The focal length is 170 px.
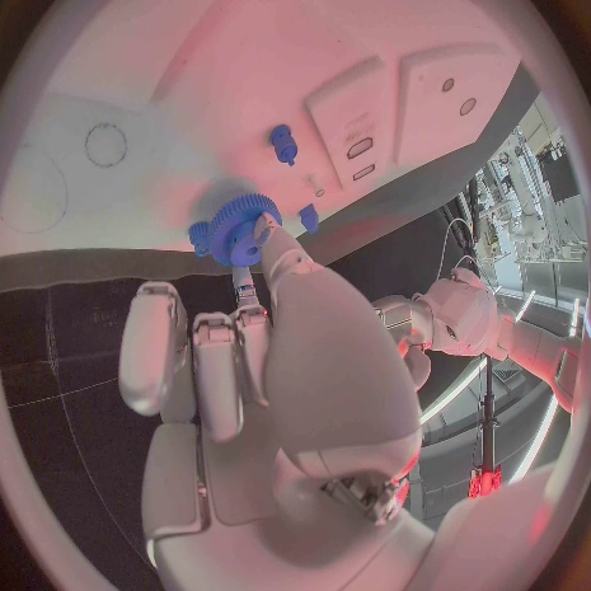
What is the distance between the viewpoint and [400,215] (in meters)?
0.378

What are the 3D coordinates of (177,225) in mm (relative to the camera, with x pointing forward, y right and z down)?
(126, -105, -50)

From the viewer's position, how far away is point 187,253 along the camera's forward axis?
17.6 centimetres

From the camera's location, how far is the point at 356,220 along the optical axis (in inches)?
12.26

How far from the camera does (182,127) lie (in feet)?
0.196

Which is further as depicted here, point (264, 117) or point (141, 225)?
point (141, 225)

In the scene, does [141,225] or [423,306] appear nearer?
[141,225]

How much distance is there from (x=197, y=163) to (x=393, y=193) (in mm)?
287

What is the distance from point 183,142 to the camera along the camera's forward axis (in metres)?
0.068

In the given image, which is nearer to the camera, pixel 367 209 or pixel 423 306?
pixel 423 306

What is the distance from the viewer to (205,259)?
215 millimetres

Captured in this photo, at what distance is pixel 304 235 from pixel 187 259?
0.618 ft

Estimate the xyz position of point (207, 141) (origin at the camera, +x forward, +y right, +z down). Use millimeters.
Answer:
(76, -50, -72)

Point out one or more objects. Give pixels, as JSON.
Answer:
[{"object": "gear", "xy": [231, 230]}]

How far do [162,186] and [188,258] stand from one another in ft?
0.385

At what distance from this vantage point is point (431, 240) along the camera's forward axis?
533 millimetres

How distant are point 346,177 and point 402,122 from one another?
0.069 metres

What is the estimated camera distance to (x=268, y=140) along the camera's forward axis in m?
0.094
